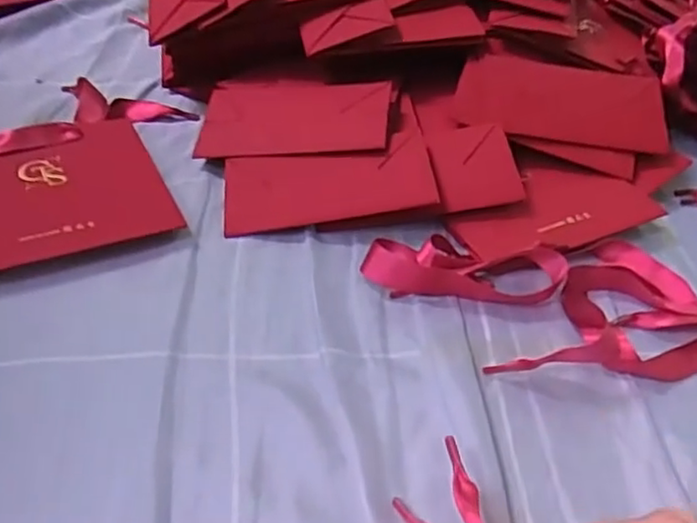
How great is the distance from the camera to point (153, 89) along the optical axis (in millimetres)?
582

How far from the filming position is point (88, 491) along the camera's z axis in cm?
28.5

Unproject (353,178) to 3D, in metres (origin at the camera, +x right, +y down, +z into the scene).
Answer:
(0.004, -0.056, 0.446)

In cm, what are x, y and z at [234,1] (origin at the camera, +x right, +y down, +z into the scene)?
(-8.8, -20.1, 51.4)

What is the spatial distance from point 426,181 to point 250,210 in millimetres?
118

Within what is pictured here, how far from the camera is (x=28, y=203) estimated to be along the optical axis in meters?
0.415

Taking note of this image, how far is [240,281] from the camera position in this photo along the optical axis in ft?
1.304

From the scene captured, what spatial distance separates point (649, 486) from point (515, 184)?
0.210 meters

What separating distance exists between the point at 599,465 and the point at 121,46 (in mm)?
548

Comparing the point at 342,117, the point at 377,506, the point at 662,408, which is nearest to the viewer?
the point at 377,506

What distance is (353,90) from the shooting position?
1.558ft

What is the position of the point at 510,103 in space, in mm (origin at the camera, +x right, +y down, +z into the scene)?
(119, -116, 486)

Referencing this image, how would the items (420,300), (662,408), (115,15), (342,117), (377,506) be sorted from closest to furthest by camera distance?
1. (377,506)
2. (662,408)
3. (420,300)
4. (342,117)
5. (115,15)

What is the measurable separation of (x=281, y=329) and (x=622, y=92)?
32.9 cm

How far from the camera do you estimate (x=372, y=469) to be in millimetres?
302

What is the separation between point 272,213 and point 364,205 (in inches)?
2.40

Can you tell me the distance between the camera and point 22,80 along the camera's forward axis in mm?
575

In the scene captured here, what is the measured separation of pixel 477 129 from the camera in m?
0.470

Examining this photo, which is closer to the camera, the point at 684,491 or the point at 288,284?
the point at 684,491

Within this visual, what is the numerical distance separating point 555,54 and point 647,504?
0.356 metres

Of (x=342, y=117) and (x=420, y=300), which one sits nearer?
(x=420, y=300)

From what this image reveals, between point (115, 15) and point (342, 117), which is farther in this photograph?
point (115, 15)

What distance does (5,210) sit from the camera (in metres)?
0.407
